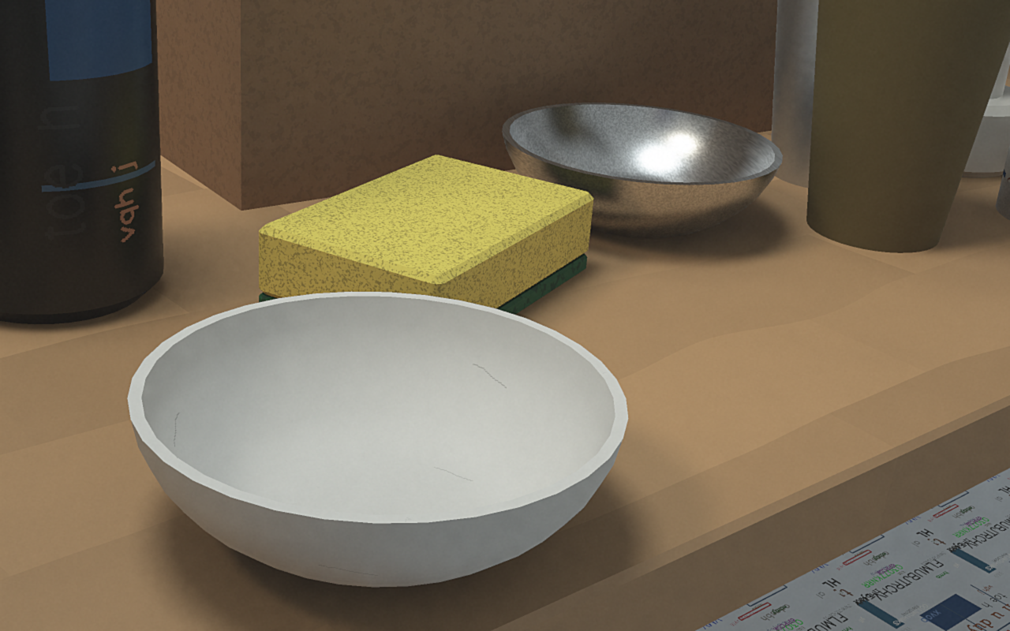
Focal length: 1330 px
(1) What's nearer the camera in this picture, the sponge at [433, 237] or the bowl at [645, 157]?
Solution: the sponge
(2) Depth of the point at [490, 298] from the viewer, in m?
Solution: 0.419 m
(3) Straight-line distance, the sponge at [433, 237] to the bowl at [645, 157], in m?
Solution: 0.181 m
